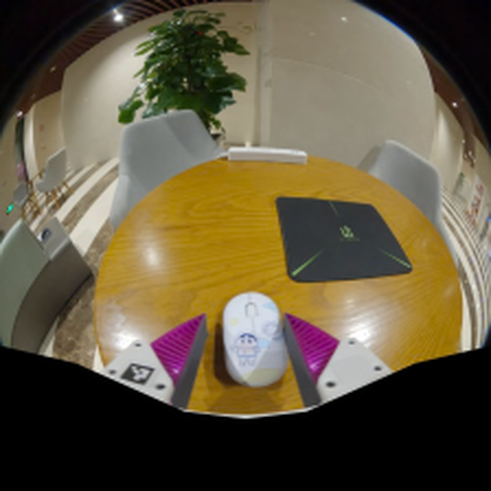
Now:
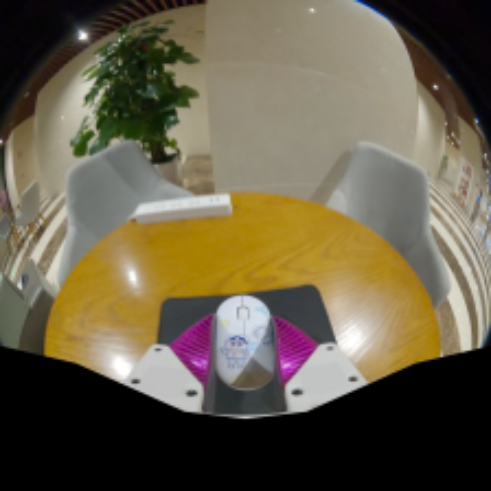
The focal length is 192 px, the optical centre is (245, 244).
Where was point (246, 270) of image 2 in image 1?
[329, 191]
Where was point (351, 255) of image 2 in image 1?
[389, 200]
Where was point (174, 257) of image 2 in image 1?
[273, 179]
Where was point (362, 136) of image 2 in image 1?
[389, 137]
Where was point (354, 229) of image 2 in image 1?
[388, 188]
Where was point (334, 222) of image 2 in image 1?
[375, 182]
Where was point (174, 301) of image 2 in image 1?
[285, 198]
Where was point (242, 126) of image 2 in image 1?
[297, 112]
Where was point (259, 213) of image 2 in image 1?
[326, 167]
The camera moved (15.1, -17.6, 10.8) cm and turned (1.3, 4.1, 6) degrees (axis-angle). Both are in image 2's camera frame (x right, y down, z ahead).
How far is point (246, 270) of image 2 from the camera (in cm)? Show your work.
Match in image 1: (329, 191)
Lens distortion: too large to triangulate
Estimated depth: about 31.5 cm
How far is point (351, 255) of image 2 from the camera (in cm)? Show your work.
Match in image 1: (389, 200)
Lens distortion: too large to triangulate
Estimated depth: about 33.3 cm
